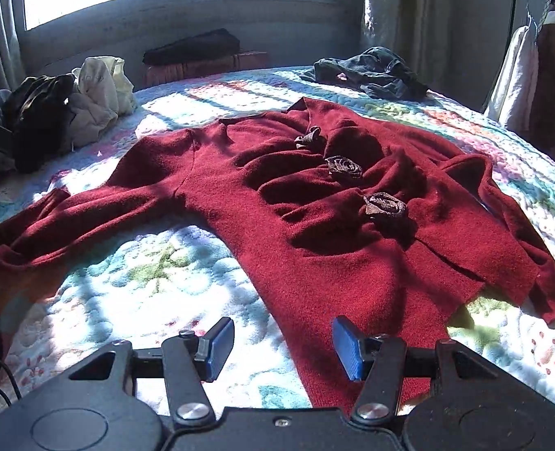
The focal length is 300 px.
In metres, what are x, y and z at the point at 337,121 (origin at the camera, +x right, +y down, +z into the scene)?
(0.093, -0.164, 0.455)

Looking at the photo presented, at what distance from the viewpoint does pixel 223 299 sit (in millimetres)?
243

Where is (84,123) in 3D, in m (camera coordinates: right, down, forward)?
(-0.408, -0.228, 0.532)

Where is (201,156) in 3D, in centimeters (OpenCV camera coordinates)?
(-10.2, -9.4, 39.8)

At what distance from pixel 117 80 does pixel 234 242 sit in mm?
645

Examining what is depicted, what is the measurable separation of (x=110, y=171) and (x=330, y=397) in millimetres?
432

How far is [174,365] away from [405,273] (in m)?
0.221

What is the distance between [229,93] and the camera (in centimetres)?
70.1

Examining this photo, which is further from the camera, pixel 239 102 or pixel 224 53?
pixel 224 53

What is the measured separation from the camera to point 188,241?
29.2 centimetres

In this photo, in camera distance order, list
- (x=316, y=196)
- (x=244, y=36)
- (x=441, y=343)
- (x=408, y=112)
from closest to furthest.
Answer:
1. (x=441, y=343)
2. (x=316, y=196)
3. (x=408, y=112)
4. (x=244, y=36)

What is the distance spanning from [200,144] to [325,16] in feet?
3.835

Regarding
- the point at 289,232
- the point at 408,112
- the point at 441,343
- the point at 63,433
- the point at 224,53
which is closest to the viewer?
the point at 63,433

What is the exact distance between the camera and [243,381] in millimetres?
187

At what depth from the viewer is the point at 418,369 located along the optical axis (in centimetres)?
7.9

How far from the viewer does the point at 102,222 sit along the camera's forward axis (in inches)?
12.09

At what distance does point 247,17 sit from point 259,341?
50.88 inches

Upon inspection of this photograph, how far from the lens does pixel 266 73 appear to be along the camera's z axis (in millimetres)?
850

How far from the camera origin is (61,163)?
1.573 feet

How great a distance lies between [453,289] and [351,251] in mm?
99

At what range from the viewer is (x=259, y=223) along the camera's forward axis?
28.2 centimetres

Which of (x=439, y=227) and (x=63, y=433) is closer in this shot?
(x=63, y=433)

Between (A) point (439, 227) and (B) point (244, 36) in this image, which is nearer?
(A) point (439, 227)
